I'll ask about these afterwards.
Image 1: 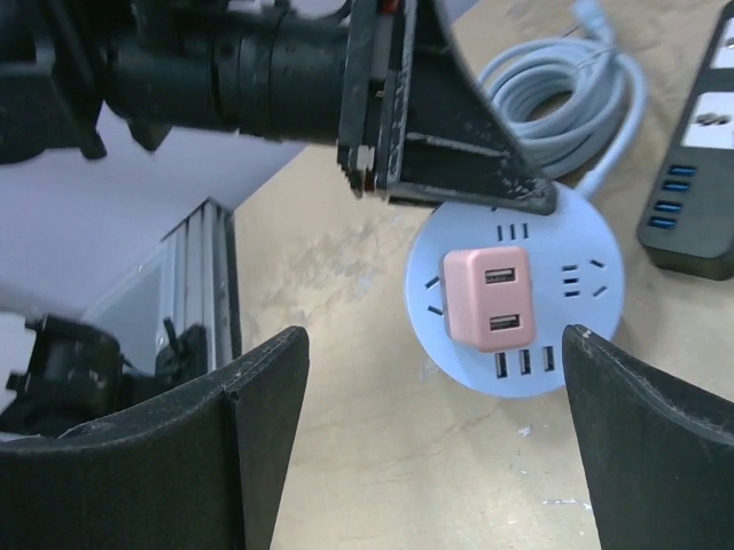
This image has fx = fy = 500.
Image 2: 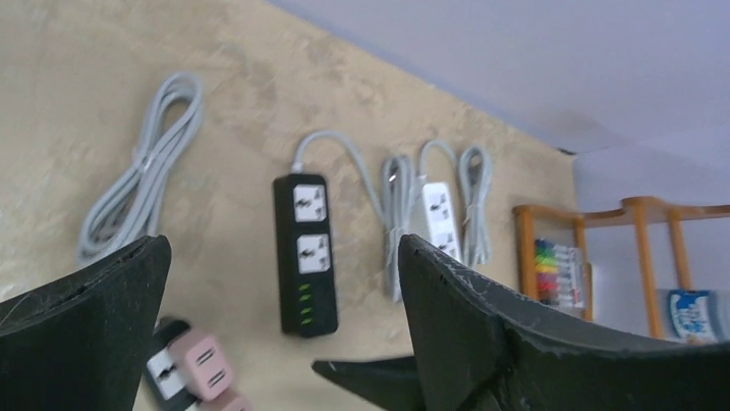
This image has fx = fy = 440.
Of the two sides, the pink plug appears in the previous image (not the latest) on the right.
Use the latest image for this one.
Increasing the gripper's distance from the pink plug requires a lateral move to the right.
